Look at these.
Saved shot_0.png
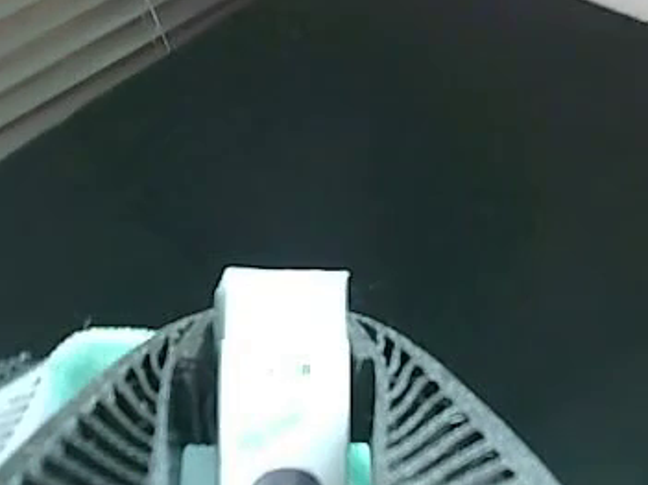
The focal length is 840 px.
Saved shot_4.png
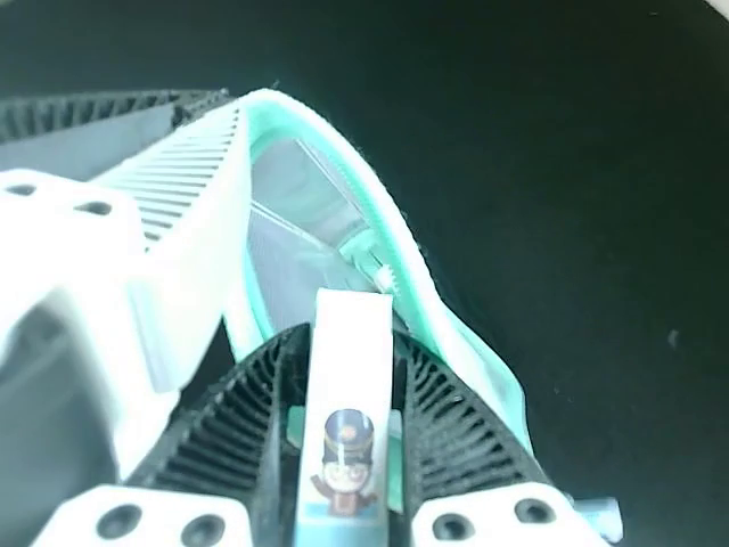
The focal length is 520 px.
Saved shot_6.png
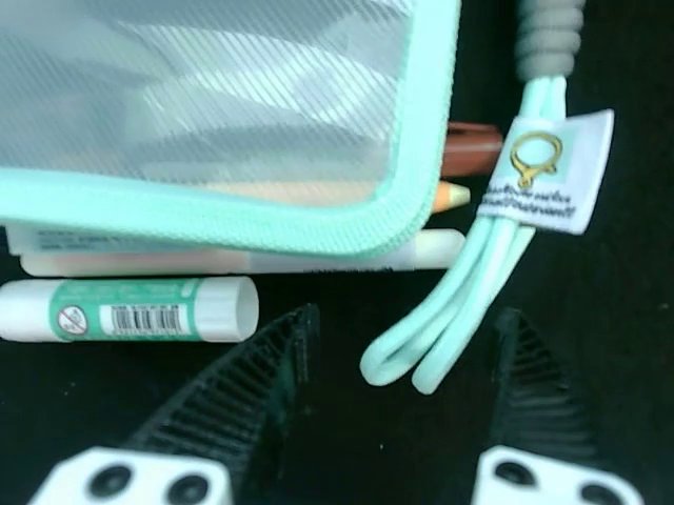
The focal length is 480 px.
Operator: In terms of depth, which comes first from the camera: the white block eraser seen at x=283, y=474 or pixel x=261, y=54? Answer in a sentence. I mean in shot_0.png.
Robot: Out of the white block eraser seen at x=283, y=474 and pixel x=261, y=54, closest to the camera is the white block eraser seen at x=283, y=474.
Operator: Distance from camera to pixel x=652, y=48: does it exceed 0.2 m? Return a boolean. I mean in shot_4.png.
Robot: true
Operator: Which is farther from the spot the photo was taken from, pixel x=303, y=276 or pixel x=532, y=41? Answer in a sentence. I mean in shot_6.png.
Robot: Of pixel x=303, y=276 and pixel x=532, y=41, the one farther from the camera is pixel x=303, y=276.
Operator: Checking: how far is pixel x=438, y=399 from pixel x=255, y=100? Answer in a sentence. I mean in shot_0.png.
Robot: Going straight from pixel x=438, y=399 to pixel x=255, y=100 covers 0.491 m.
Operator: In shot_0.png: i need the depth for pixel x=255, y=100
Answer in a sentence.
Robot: The camera is separated from pixel x=255, y=100 by 0.583 m.
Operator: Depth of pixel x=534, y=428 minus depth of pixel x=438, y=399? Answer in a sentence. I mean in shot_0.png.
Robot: The depth gap between pixel x=438, y=399 and the farther pixel x=534, y=428 is 0.266 m.
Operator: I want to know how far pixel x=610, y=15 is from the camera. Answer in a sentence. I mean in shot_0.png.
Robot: Measured from the camera, pixel x=610, y=15 is 0.545 m away.
